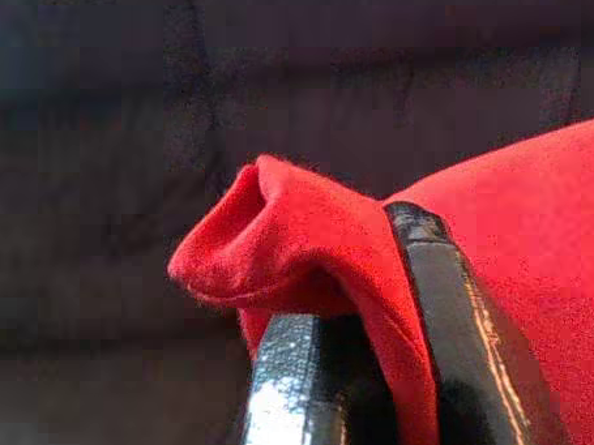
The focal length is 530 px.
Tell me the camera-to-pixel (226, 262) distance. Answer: 6.3cm.
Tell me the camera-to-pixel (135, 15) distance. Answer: 58.8cm.
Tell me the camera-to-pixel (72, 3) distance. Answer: 58.7cm.
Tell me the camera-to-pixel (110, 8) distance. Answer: 58.7cm.
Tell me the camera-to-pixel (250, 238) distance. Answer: 6.1cm.
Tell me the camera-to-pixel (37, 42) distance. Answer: 60.7cm.
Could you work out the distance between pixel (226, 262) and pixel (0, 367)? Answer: 91.3cm.
